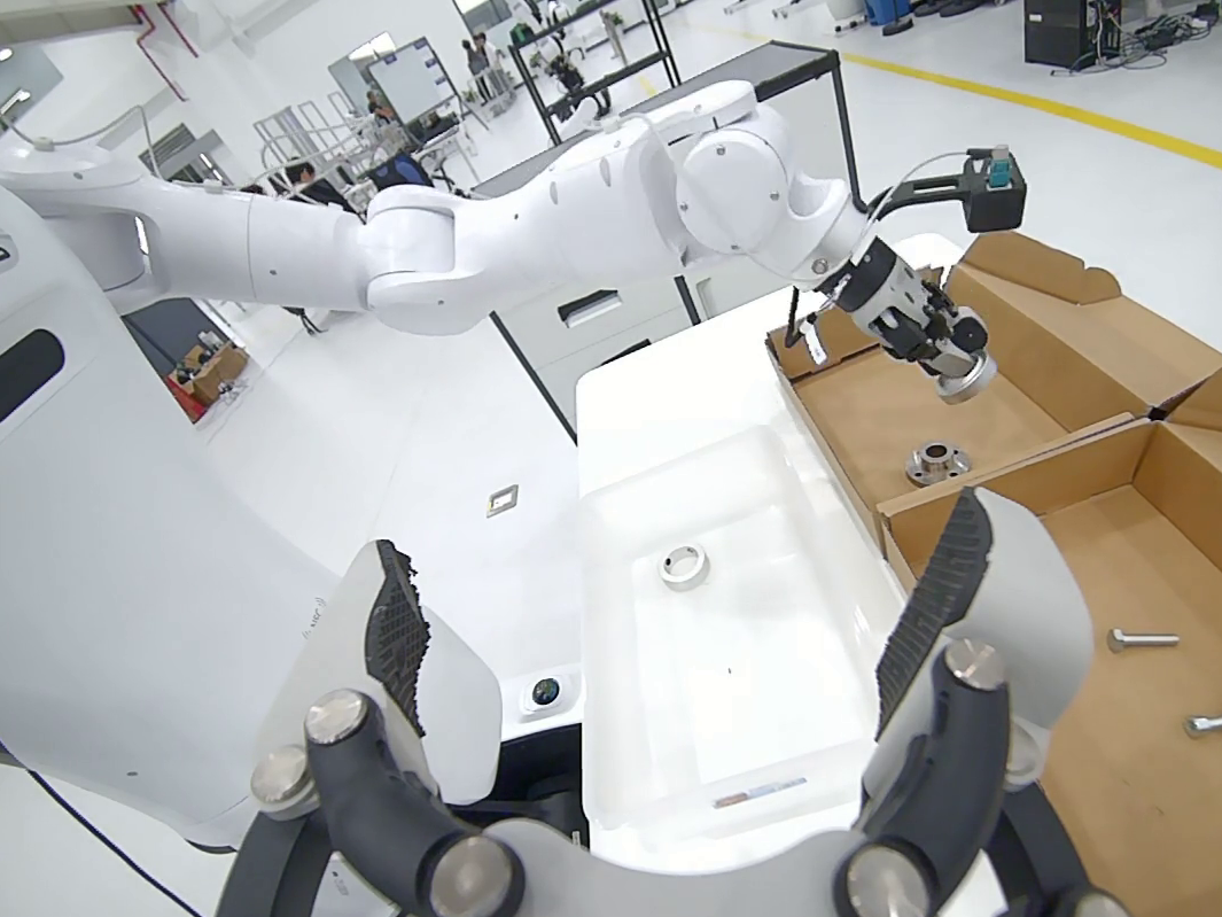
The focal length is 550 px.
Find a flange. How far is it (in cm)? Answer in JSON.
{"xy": [928, 463], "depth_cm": 50.1}
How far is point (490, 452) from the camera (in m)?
2.333
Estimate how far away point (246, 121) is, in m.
5.126
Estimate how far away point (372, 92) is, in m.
4.595
